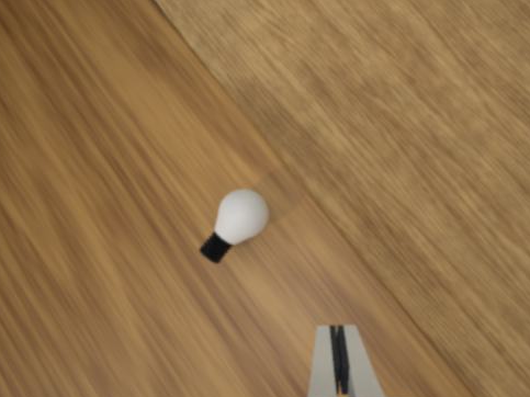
- Would the hand remain short of the bulb following a 3.1 inches forward move along its axis? Reply YES or NO.
- NO
- Would the hand remain short of point (316, 225) following a 1 inch forward move along its axis? Reply YES or NO.
- YES
- Would the hand remain short of point (89, 37) following a 2.5 inches forward move along its axis? Reply YES or NO.
- YES
- In the image, to point at the bulb, up or down for the end effector?
- Up, in its own frame.
- distance left right from fingers to the bulb? A rough figure will do.
- That's 2 inches to the left.
- How far left or right of the fingertips is point (89, 37)? A rough figure will do.
- Roughly 6 inches to the left.
- how far up or down should you move the gripper, in its own frame, to line up on point (89, 37)? A rough figure will do.
- 5 inches up in the tool frame.
